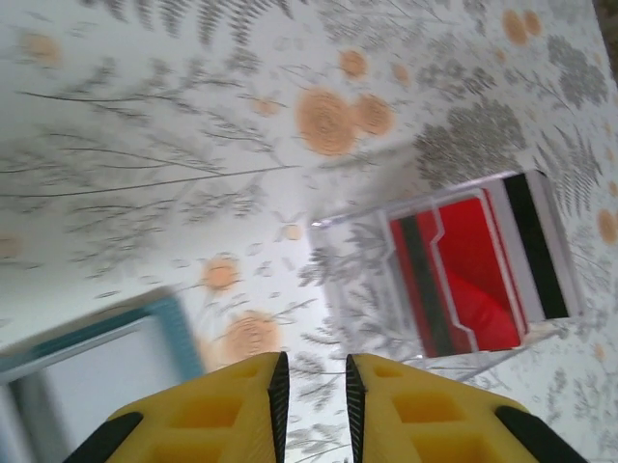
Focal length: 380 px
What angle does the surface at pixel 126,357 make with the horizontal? 3°
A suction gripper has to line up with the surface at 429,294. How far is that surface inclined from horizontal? 59°
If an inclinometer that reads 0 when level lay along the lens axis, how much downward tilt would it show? 59°
